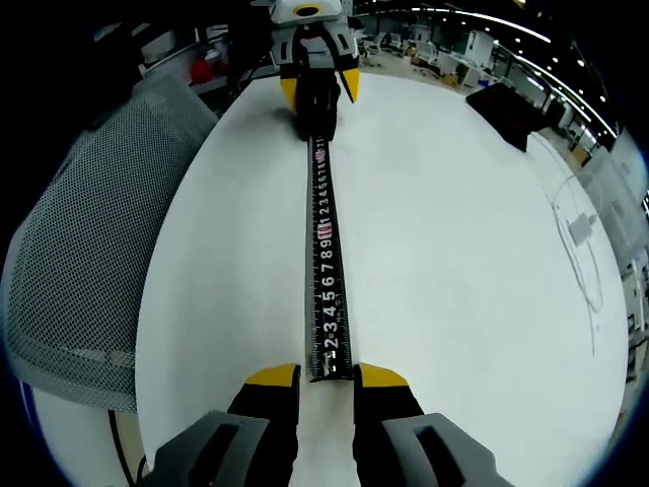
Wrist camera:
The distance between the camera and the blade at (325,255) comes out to 15.1 cm.
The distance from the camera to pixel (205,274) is 15.0 cm.
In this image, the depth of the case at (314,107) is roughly 20.5 cm.
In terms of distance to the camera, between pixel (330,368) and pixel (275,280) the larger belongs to pixel (275,280).
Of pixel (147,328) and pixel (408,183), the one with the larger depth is pixel (408,183).
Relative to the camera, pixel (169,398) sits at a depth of 10.4 cm.
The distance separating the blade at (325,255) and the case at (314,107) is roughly 18.2 cm.
